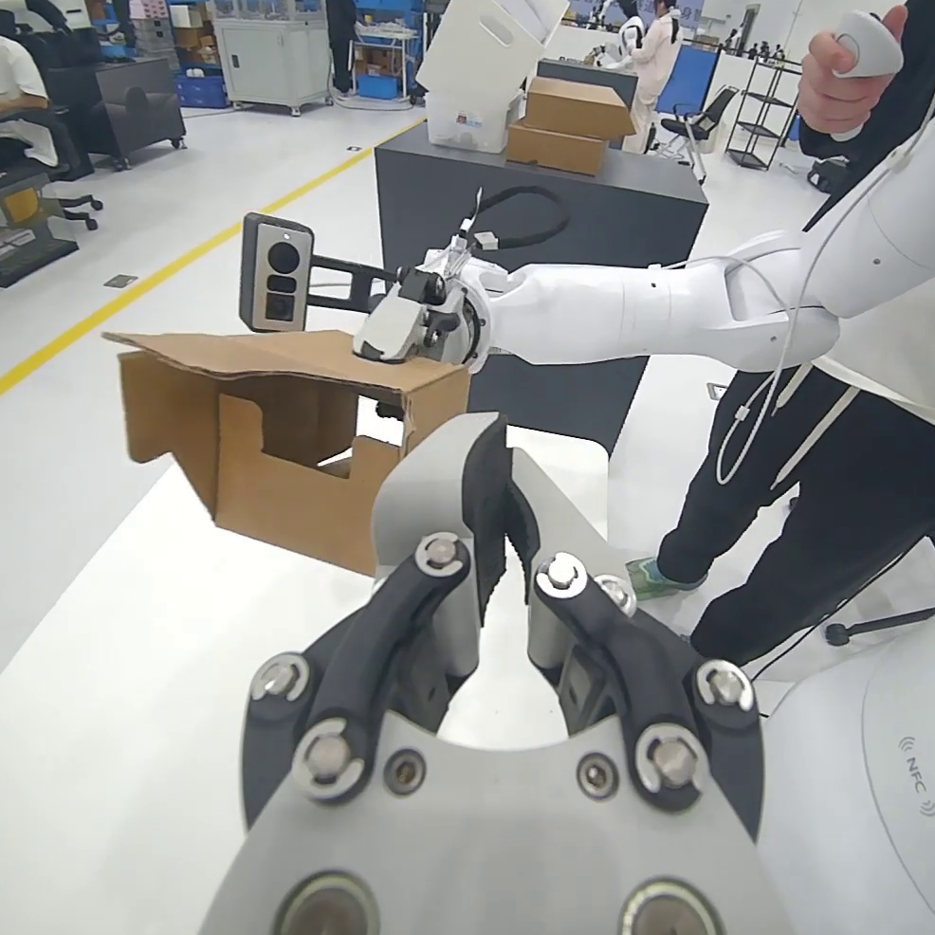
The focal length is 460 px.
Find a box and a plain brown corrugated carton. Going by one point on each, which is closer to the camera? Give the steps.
Box: pixel (556, 150), depth: about 97.1 cm
Plain brown corrugated carton: pixel (256, 418), depth: about 17.0 cm
Compare the depths: 17.0 < 97.1
Closer to the camera: plain brown corrugated carton
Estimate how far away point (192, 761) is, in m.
0.388
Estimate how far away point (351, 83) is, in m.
5.414
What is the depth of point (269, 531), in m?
0.186
